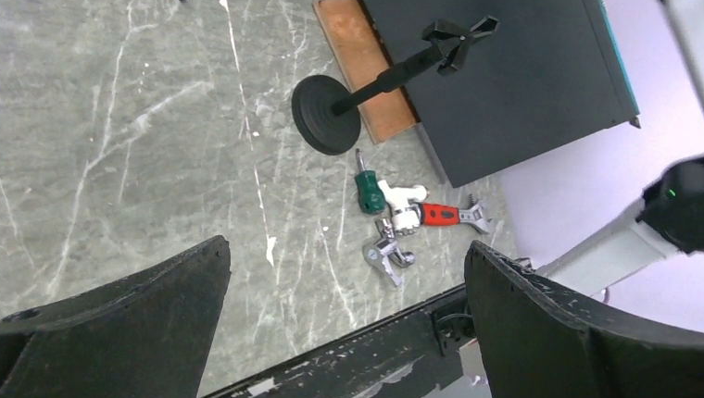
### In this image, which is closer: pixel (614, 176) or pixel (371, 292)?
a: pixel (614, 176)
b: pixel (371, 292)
b

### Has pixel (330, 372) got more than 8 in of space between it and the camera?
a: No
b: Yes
b

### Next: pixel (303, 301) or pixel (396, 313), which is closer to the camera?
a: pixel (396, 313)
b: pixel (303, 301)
b

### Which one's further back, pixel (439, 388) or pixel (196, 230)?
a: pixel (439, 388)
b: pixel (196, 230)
a

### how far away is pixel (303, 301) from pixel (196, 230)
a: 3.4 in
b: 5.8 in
b

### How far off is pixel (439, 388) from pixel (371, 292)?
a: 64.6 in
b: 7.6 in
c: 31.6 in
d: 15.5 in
b

